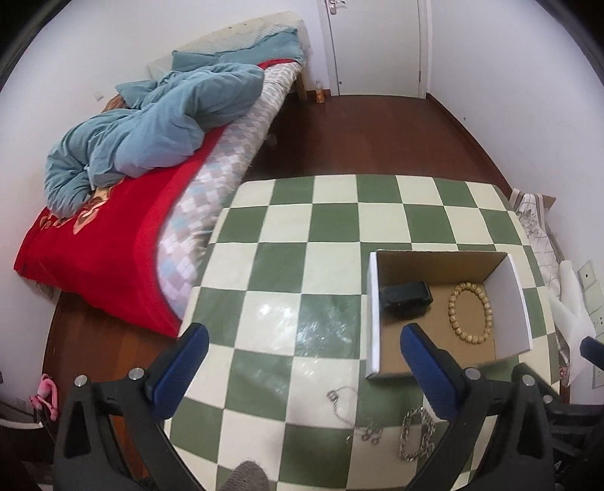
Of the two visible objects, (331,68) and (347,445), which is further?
(331,68)

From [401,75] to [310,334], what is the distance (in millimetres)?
2382

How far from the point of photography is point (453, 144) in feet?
3.957

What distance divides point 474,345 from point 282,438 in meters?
0.255

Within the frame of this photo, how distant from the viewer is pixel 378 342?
7.10 inches

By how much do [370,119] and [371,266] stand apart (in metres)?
1.680

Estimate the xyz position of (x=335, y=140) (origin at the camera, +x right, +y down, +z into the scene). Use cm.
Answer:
(20.5, -74.1, 133.9)

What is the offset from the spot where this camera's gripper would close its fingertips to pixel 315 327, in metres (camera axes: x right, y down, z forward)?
(0.014, 0.051, 0.140)

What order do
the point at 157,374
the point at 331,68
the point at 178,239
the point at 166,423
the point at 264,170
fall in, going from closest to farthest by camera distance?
the point at 157,374 < the point at 166,423 < the point at 178,239 < the point at 264,170 < the point at 331,68

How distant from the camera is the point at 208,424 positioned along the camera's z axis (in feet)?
0.698

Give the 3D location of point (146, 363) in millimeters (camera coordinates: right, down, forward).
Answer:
(-640, 437, 704)

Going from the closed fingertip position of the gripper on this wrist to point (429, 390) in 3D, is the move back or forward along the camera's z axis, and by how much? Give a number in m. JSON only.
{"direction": "back", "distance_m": 0.057}

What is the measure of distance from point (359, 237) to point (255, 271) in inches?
6.27

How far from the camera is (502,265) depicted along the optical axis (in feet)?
0.687

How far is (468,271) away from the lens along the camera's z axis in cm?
23.8

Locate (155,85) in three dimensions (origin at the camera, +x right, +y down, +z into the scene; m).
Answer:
(-0.892, -1.026, 0.888)

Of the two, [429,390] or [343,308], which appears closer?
[429,390]

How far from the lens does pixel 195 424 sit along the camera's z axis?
8.34 inches

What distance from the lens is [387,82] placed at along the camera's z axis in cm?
163.5

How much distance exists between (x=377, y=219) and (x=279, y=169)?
1.019 metres

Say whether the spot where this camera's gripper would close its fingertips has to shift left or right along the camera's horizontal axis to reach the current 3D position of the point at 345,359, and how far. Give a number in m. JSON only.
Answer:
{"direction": "right", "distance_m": 0.047}

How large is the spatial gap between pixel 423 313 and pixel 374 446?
0.557 feet

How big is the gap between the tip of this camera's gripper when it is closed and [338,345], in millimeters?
146

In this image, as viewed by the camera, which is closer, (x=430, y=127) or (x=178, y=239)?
(x=178, y=239)

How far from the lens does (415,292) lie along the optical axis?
220 millimetres

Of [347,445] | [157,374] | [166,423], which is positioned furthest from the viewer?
[166,423]

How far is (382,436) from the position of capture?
0.184m
